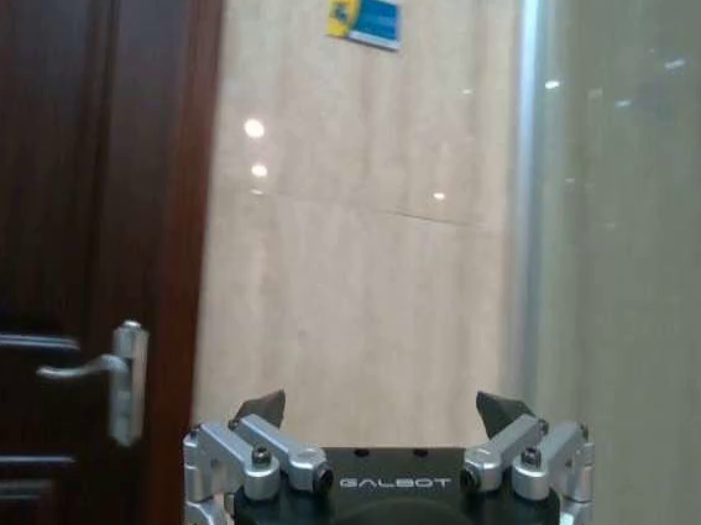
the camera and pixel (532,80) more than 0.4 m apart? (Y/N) Y.
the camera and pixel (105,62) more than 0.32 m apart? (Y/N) Y.
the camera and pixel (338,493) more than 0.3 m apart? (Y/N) N.
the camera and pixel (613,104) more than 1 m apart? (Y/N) N.
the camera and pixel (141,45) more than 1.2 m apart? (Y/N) N.
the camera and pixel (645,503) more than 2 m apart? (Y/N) N.
